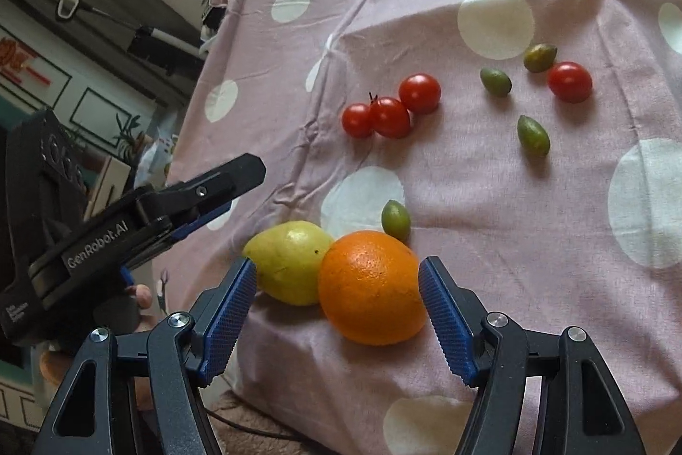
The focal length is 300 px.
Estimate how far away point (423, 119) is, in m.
0.211
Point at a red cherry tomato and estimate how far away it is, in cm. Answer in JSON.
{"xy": [569, 79], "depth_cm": 13.4}
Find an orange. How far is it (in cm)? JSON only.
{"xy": [369, 274], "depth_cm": 12.5}
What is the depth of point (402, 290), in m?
0.120
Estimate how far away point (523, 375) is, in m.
0.050
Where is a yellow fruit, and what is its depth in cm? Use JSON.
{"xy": [287, 253], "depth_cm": 15.6}
